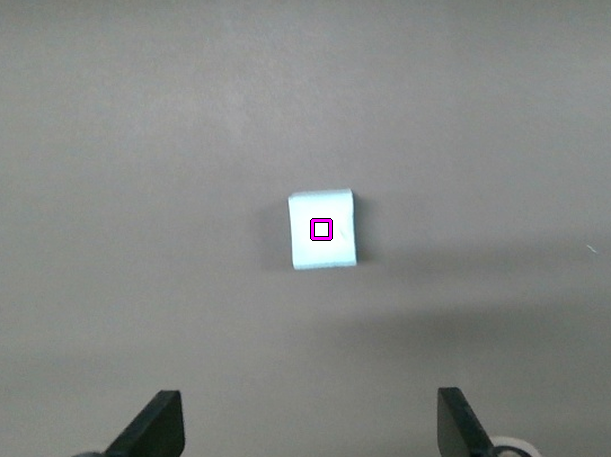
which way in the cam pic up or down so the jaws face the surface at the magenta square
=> up
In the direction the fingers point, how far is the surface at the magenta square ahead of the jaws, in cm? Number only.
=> 25.2
